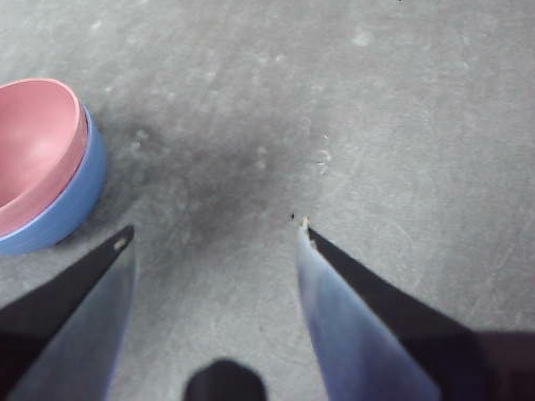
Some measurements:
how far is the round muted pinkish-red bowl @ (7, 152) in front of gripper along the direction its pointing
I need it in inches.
~11.4 inches
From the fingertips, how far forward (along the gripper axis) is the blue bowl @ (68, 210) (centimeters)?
~19.6 centimeters
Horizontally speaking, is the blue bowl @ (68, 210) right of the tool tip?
no
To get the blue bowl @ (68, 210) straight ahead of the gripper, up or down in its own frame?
down
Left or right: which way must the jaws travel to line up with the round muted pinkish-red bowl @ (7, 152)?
left
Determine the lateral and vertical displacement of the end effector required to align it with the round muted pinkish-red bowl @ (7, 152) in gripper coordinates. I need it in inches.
7.4 inches to the left / 3.6 inches down
